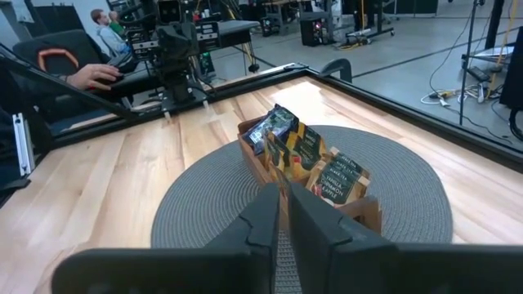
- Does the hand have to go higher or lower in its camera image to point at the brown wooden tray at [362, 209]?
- down
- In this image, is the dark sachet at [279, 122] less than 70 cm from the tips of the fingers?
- yes
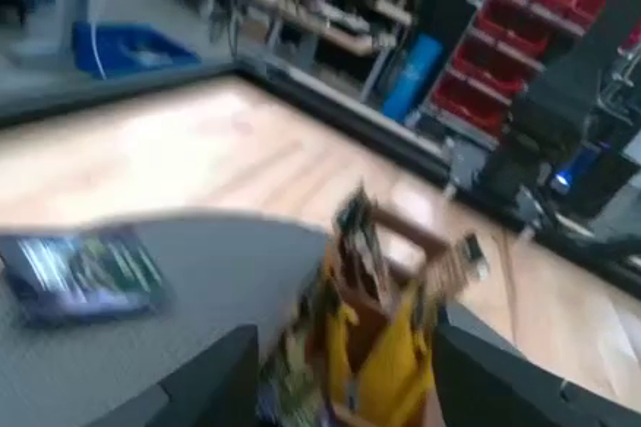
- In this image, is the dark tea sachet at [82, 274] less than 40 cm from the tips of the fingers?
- yes
